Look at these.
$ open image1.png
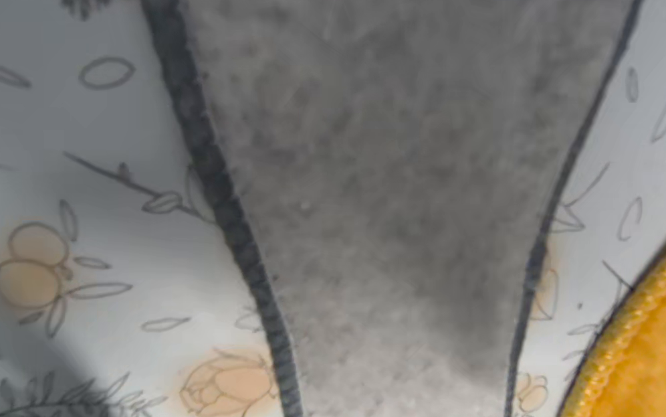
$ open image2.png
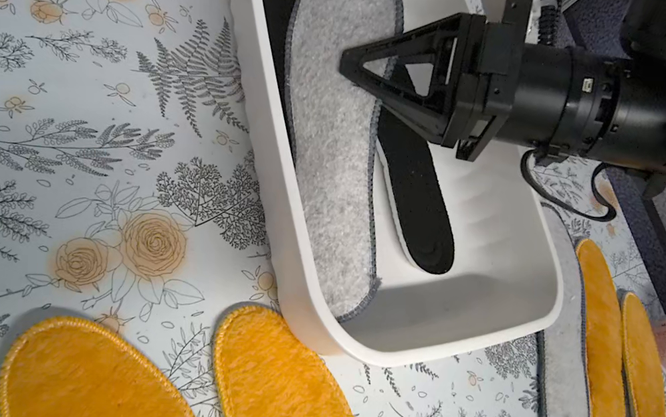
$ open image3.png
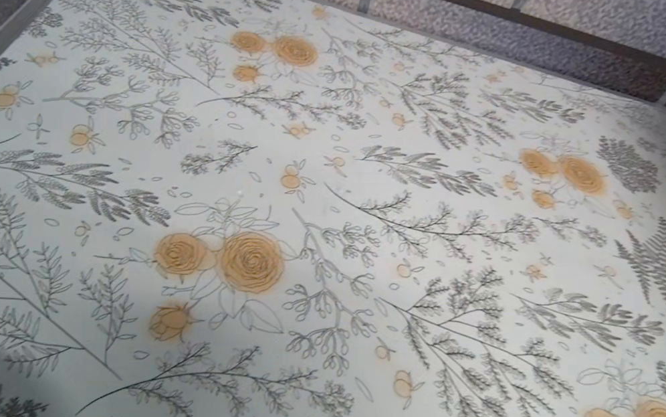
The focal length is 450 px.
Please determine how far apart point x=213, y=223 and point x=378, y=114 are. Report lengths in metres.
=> 0.168
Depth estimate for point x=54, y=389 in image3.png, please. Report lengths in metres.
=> 0.202
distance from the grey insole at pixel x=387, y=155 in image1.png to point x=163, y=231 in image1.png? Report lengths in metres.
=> 0.041
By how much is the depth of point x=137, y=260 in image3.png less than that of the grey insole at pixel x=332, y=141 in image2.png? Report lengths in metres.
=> 0.053
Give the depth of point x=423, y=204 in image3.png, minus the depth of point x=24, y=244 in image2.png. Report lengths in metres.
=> 0.095
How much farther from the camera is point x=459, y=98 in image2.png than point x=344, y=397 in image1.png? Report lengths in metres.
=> 0.151
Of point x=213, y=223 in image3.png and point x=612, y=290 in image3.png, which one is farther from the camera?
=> point x=612, y=290 in image3.png
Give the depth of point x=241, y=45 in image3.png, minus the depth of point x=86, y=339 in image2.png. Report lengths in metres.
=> 0.152
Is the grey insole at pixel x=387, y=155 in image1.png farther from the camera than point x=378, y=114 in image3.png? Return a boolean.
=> false
